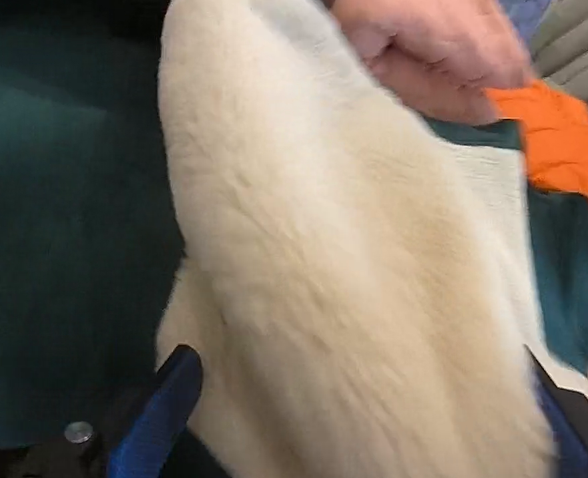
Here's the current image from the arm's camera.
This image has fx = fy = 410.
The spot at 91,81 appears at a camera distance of 14.4 cm.
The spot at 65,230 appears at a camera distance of 12.5 cm.
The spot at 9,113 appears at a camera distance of 11.9 cm.
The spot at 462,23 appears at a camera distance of 26.9 cm.
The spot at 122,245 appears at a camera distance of 13.8 cm.
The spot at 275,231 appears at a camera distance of 9.1 cm.
